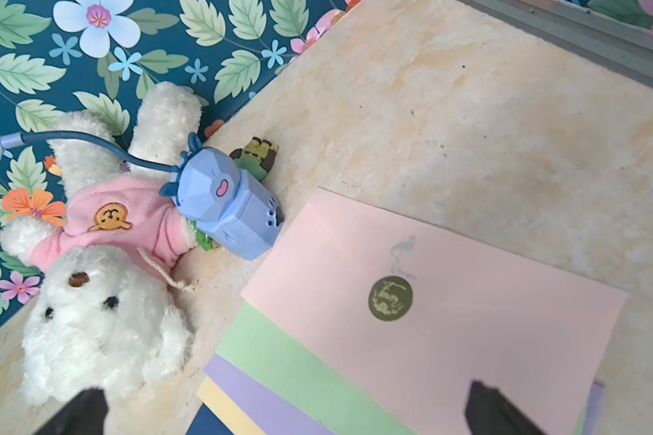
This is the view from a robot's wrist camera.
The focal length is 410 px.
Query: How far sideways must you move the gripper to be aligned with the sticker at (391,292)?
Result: right 7.7 centimetres
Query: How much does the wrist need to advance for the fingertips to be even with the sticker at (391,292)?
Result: about 14.9 centimetres
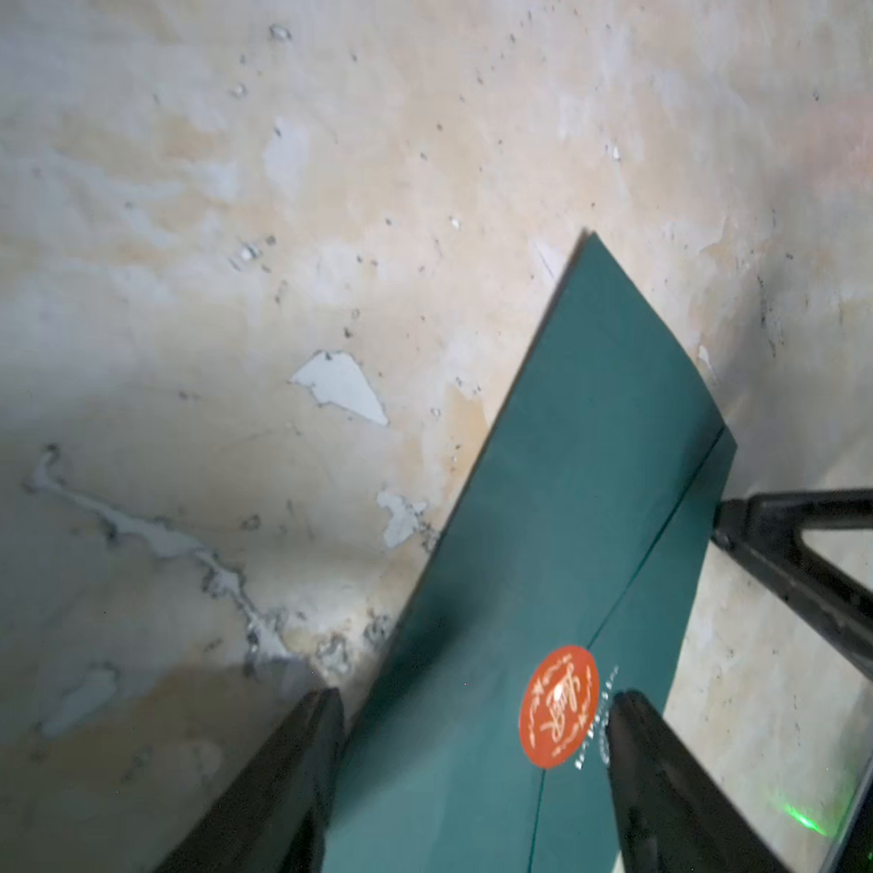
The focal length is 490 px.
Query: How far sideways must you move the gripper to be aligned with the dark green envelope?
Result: right 2.4 centimetres
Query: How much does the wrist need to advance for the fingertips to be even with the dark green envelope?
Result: about 4.3 centimetres
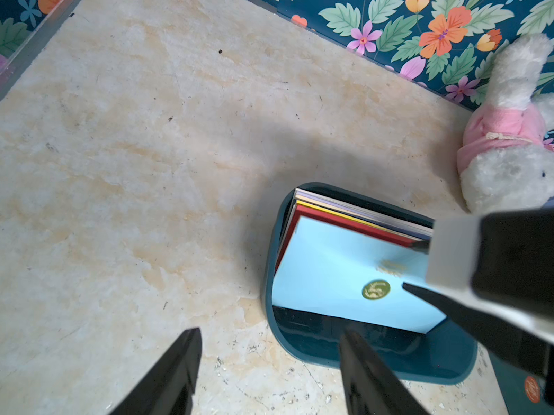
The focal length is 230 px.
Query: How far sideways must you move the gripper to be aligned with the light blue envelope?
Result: right 5.1 centimetres
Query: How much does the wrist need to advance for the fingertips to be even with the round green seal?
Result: about 10.7 centimetres
